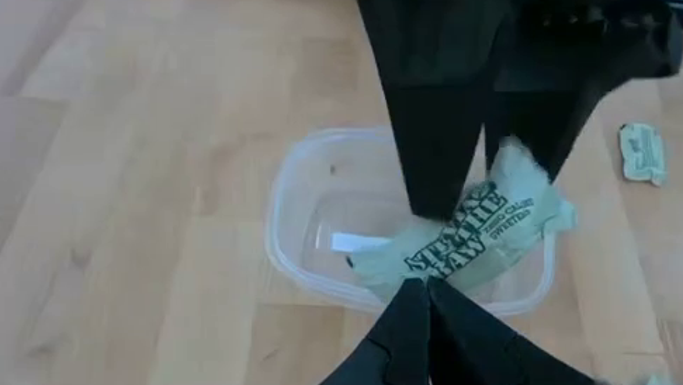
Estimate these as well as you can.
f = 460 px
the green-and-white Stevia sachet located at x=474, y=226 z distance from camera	11 centimeters
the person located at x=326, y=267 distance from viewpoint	Not found
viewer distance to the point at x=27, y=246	26 centimeters
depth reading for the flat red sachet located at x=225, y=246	Not found
